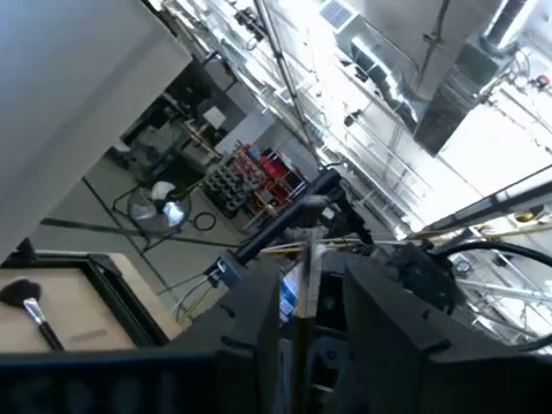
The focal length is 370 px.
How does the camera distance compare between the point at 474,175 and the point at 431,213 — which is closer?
the point at 474,175

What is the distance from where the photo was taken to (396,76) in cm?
372.9

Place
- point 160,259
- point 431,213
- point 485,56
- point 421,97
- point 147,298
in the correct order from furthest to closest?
point 431,213
point 421,97
point 160,259
point 485,56
point 147,298

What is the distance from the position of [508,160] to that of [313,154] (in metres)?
2.519

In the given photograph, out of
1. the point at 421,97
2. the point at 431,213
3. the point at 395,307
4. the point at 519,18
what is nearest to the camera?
the point at 395,307

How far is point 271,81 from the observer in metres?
5.142

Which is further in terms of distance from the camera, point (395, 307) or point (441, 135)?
point (441, 135)

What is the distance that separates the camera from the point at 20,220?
28.4cm

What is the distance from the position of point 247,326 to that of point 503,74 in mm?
3267

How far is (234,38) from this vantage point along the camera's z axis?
5086 mm

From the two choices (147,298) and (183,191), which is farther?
(183,191)

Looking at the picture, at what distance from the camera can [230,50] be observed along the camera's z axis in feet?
16.874

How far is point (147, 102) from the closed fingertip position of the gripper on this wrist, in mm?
239

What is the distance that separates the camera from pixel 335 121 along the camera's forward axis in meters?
5.088

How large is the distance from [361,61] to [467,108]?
3.905 feet

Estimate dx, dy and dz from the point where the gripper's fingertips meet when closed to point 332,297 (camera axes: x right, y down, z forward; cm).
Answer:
(2.6, 4.0, 14.0)

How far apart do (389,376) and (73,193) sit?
3.360 metres

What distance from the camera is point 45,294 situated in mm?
600

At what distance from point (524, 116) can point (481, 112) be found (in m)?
0.383

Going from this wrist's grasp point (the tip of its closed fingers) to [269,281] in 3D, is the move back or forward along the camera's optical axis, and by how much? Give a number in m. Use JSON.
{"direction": "back", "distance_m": 0.021}

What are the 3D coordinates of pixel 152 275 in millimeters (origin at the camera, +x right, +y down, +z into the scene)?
(-996, 552, 3008)

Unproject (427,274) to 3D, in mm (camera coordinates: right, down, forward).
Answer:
(119, 53, 291)

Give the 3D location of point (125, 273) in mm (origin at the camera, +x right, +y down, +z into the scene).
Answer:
(-337, 149, 839)

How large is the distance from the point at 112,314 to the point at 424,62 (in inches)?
138.56

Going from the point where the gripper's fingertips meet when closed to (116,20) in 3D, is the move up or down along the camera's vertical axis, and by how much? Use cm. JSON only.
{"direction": "up", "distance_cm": 13.1}

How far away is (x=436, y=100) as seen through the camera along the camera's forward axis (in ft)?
11.015

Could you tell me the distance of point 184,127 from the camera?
473.8 centimetres
